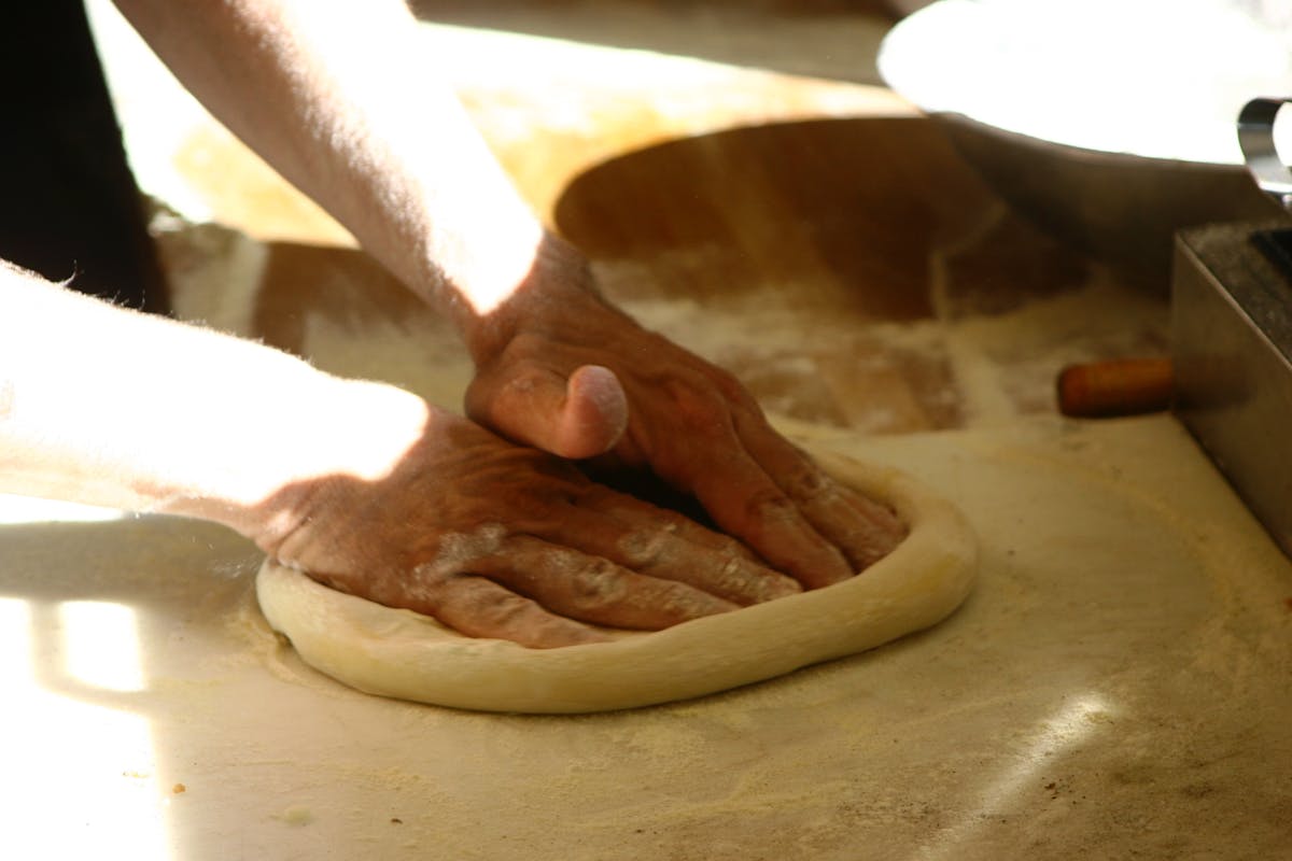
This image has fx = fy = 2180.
- closer to camera: the spot at pixel 290,23 or the pizza dough?
- the pizza dough
- So is the spot at pixel 725,542 further from the camera than 2 meters, would you say? (Y/N)
- N
- Give me the depth of the spot at pixel 880,669.
- 0.750 meters
- What distance separates the spot at pixel 1087,622 from the camera?
- 0.767 meters
